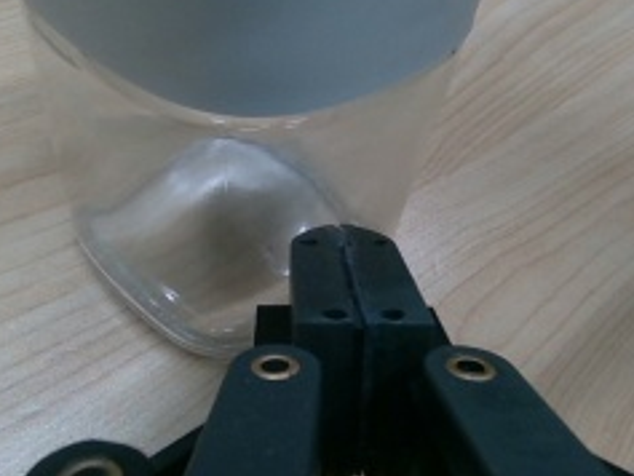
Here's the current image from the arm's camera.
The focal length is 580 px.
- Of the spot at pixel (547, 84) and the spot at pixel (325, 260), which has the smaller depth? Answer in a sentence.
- Between the spot at pixel (547, 84) and the spot at pixel (325, 260), the lens is nearest to the spot at pixel (325, 260).
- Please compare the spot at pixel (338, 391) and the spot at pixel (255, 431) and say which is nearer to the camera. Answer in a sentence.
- Of the spot at pixel (338, 391) and the spot at pixel (255, 431), nearest the camera position is the spot at pixel (255, 431).
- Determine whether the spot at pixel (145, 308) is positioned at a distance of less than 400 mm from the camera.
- yes
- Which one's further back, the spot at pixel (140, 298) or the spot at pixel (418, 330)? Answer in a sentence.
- In this photo, of the spot at pixel (140, 298) and the spot at pixel (418, 330), the more distant one is the spot at pixel (140, 298).
